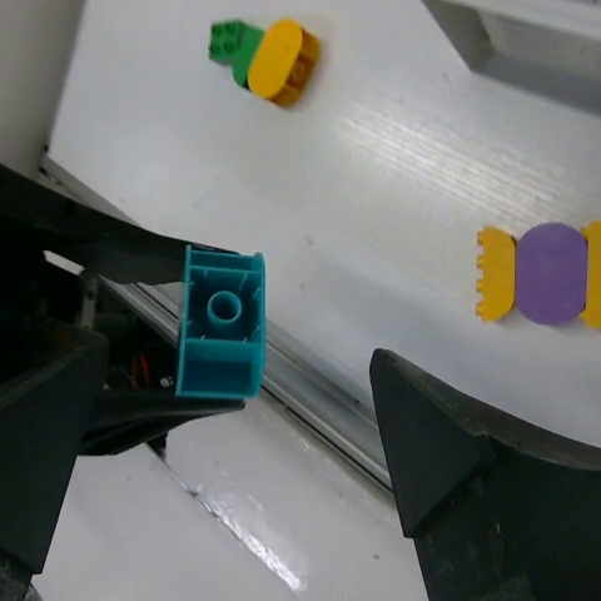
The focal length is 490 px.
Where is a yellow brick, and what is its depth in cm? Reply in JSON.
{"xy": [284, 60], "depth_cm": 39.1}
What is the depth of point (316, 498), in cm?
43.5
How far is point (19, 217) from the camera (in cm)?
18.9
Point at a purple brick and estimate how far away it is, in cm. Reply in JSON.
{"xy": [552, 273], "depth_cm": 29.7}
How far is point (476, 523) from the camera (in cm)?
8.0
